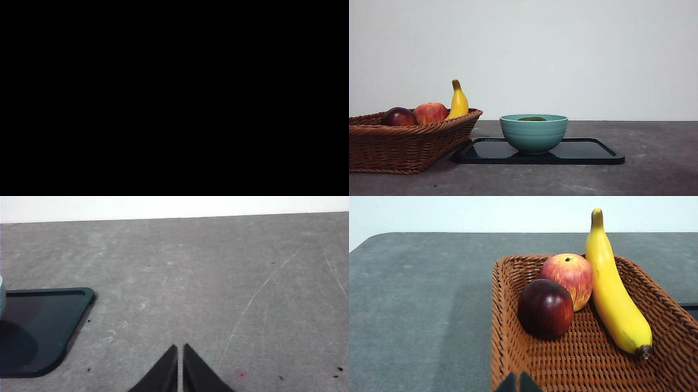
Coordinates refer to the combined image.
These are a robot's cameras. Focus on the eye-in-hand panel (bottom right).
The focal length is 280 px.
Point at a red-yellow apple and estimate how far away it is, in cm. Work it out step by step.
Pixel: (569, 277)
Opposite edges: (552, 256), (590, 295)
Size in pixels = sqrt((590 - 552)^2 + (295 - 256)^2) = 54 px
Physical size ≈ 6.9 cm
Depth = focal length * physical size / size in pixels = 280 * 6.9 / 54 = 35.8 cm
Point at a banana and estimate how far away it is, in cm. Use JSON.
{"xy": [616, 297], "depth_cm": 32.9}
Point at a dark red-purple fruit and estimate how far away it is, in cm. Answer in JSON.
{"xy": [546, 308], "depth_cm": 29.4}
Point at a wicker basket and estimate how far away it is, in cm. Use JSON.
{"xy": [508, 351], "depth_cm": 23.3}
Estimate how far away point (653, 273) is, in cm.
50.4
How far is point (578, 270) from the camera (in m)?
0.339
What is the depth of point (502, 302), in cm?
28.8
